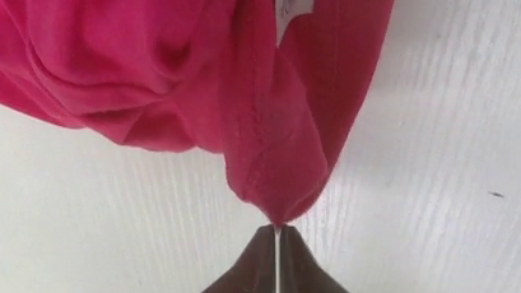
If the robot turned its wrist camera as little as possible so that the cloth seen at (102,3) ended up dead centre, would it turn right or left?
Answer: left
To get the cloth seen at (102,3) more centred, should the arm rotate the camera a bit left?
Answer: yes
